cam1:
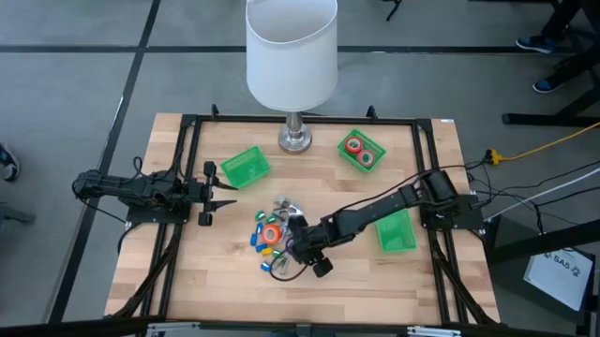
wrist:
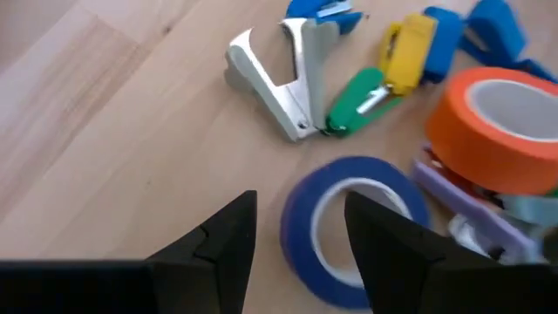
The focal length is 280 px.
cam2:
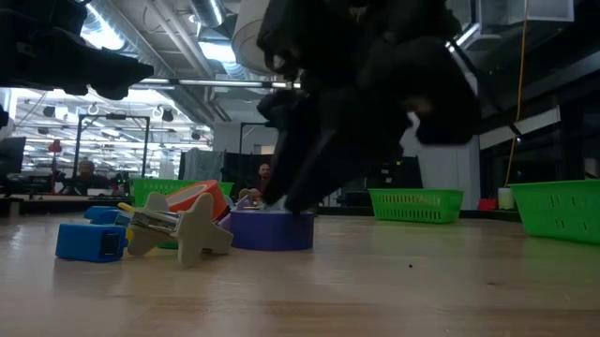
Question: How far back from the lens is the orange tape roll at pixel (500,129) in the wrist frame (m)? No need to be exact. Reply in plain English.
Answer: The camera's distance to the orange tape roll at pixel (500,129) in the wrist frame comes out to 0.11 meters.

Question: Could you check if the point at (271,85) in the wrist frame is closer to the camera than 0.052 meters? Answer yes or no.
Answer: No

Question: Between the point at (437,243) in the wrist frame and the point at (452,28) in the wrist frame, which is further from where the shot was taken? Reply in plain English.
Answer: Looking at the point at (452,28) in the wrist frame and the point at (437,243) in the wrist frame, the one further back is the point at (452,28) in the wrist frame.

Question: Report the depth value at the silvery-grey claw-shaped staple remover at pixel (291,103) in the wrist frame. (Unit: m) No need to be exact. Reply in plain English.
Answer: The estimated depth of the silvery-grey claw-shaped staple remover at pixel (291,103) in the wrist frame from the camera is 0.13 meters.

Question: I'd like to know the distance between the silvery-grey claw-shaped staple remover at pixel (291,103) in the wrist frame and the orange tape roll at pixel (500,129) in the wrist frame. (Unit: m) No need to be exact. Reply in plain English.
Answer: distance from the silvery-grey claw-shaped staple remover at pixel (291,103) in the wrist frame to the orange tape roll at pixel (500,129) in the wrist frame is roughly 0.09 meters

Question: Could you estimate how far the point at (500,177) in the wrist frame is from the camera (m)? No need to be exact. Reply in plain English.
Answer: Looking through the camera, the point at (500,177) in the wrist frame is about 0.12 meters away.

